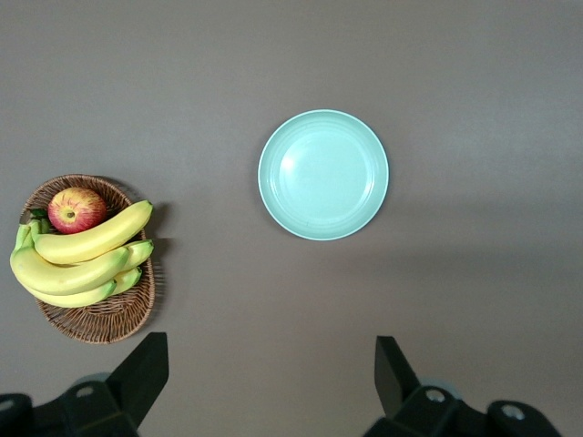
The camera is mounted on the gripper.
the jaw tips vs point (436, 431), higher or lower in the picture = higher
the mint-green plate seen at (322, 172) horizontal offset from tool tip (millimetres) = 54 right
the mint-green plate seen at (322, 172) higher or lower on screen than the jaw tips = higher
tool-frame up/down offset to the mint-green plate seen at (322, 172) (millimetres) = 106 up
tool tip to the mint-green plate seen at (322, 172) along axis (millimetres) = 402
